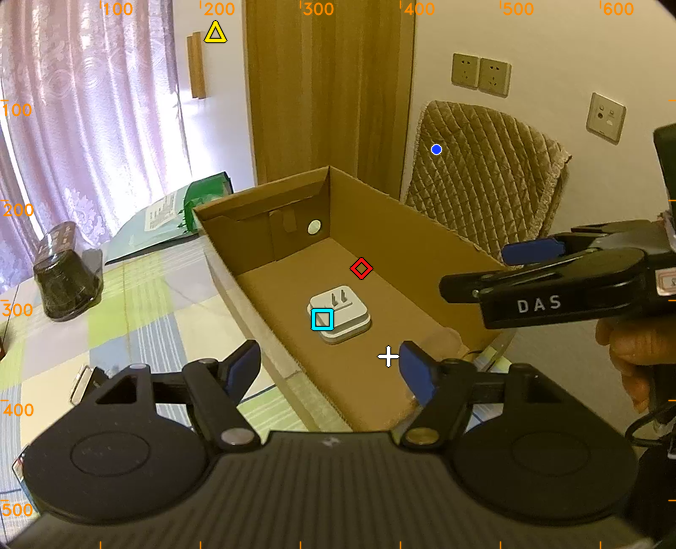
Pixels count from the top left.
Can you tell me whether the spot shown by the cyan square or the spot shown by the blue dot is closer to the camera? the spot shown by the cyan square
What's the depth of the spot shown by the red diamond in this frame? 0.466 meters
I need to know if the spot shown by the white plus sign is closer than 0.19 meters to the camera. nope
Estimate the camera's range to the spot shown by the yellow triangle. 0.581 meters
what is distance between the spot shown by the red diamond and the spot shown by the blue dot 0.489 meters
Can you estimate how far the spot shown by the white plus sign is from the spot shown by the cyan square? 0.087 meters
